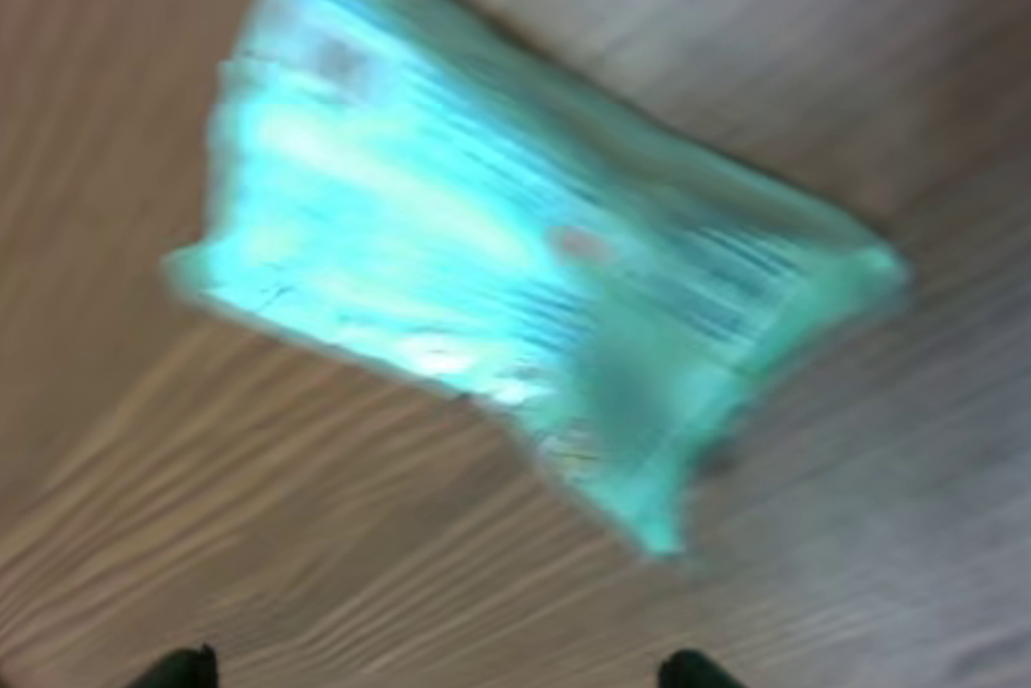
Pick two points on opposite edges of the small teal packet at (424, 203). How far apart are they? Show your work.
Real size ≈ 13.0 cm
Edge pixels: (224, 92), (761, 391)
Size in the image = sqrt((761 - 224)^2 + (391 - 92)^2) = 615 px
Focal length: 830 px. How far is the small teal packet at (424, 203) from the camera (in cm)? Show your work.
Distance from the camera = focal length * real size / size in the image = 830 * 13.0 / 615 = 17.5 cm
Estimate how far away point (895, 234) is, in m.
0.142
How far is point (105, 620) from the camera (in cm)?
29.8
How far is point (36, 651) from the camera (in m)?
0.328
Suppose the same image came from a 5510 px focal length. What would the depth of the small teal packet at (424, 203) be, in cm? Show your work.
Distance from the camera = focal length * real size / size in the image = 5510 * 13.0 / 615 = 116.5 cm
